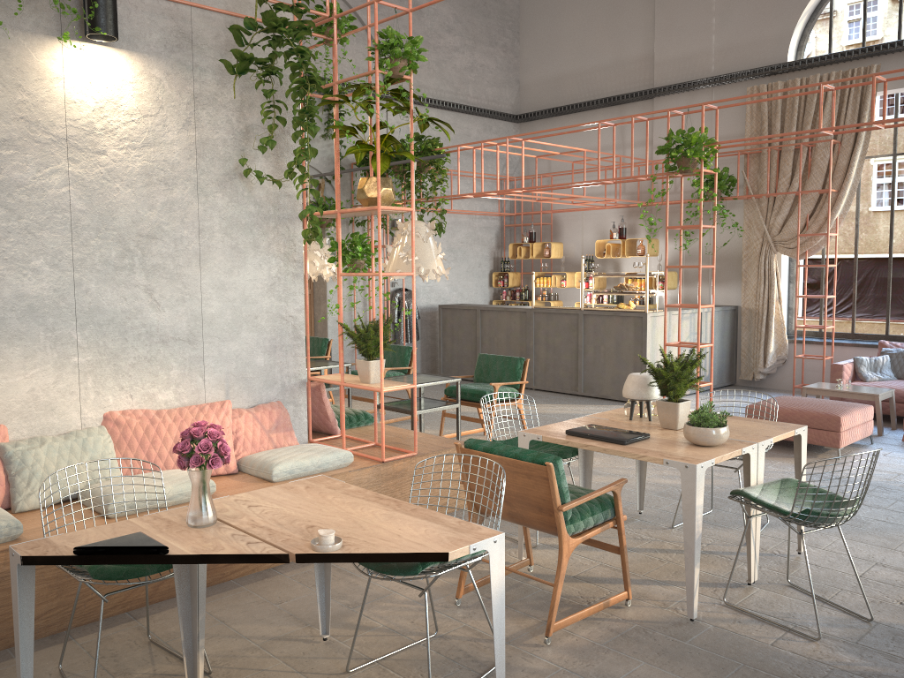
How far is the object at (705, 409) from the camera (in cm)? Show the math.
Edges: (690, 411), (725, 412)
True span ≈ 23.4 cm
Apparent span = sqrt((725 - 690)^2 + (412 - 411)^2) = 35 px
Focal length ≈ 780 px
Depth = focal length * true span / apparent span = 780 * 23.4 / 35 = 521.5 cm
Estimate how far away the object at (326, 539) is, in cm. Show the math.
Edges: (310, 541), (342, 541)
True span ≈ 11.4 cm
Apparent span = 342 - 310 = 32 px
Depth = focal length * true span / apparent span = 780 * 11.4 / 32 = 277.9 cm
